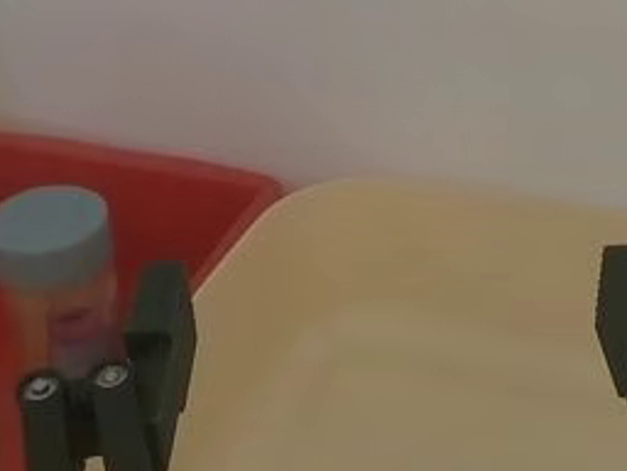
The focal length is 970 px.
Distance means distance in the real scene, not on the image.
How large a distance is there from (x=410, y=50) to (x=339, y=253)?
9.7 centimetres

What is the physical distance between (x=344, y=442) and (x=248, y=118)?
0.164 meters

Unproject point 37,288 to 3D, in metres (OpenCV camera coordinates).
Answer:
(-0.109, 0.020, 0.392)

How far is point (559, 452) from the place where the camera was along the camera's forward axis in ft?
1.294

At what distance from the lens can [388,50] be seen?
42.6 cm

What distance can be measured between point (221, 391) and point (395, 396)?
0.251 ft

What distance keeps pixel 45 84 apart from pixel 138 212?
9.4 cm

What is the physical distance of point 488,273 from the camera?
43.1cm

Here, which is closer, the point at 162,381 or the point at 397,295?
the point at 162,381

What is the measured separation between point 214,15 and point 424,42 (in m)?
0.104

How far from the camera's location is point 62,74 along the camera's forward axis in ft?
1.645

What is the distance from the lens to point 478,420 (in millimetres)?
409

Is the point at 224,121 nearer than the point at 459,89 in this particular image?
No

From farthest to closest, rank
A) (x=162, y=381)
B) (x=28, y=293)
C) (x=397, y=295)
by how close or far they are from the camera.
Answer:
(x=397, y=295) → (x=28, y=293) → (x=162, y=381)

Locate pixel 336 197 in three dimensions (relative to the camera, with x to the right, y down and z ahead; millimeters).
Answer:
(11, -17, 429)

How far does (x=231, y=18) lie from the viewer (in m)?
0.449

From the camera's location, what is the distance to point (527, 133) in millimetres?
422

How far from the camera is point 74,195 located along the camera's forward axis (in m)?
0.412

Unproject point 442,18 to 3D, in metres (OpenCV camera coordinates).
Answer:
(0.056, -0.094, 0.407)

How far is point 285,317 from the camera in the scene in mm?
436

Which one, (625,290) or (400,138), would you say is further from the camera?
(400,138)

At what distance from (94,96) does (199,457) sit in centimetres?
20.7

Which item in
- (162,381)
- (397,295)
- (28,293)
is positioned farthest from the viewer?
(397,295)
